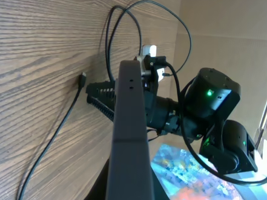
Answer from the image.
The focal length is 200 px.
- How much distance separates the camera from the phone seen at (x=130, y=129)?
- The camera is 0.081 metres from the phone seen at (x=130, y=129).
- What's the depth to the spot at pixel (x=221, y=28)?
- About 0.848 metres from the camera.
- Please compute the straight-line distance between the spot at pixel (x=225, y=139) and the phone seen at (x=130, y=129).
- Best guess: 0.274 metres.
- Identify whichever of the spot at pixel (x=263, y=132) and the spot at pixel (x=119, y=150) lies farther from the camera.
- The spot at pixel (x=263, y=132), it's more distant.
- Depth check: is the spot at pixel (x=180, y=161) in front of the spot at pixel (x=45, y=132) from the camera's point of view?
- No.
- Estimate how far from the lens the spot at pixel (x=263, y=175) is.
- Roughly 0.331 metres from the viewpoint.
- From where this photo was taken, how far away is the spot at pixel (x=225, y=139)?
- Close to 0.308 metres.
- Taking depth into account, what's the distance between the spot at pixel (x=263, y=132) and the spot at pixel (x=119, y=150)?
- 1.023 metres or so.
